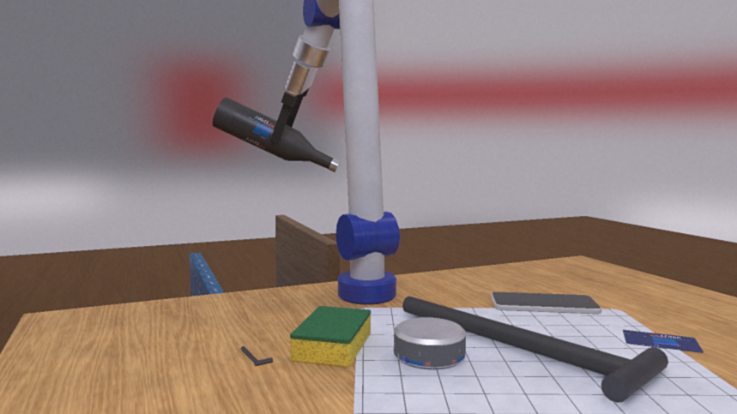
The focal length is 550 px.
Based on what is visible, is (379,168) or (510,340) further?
(379,168)

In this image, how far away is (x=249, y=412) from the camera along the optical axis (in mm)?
527

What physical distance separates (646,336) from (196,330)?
0.598 m

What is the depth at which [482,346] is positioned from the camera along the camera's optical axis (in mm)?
694

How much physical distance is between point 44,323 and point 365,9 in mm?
658

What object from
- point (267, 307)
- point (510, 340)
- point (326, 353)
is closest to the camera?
point (326, 353)

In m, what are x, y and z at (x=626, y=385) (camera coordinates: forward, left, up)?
(0.544, -0.252, -0.174)

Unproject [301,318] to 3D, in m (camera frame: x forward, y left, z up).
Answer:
(0.799, 0.097, -0.161)

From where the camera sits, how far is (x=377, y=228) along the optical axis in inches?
34.04

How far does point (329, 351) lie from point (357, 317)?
0.079 meters

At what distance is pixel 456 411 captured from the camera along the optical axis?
53.2cm

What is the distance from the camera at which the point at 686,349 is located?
0.689 metres

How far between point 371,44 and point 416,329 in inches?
18.06

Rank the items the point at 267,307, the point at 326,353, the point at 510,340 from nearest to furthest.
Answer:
the point at 326,353
the point at 510,340
the point at 267,307

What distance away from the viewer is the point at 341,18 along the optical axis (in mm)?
873

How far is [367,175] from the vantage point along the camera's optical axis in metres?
0.866

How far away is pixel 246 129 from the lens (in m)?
1.245

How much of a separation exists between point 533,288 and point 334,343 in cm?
46.6

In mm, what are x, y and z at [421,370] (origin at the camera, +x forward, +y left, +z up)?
(622, -60, -184)

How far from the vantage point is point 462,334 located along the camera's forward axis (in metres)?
0.642

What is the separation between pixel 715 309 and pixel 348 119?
635 mm
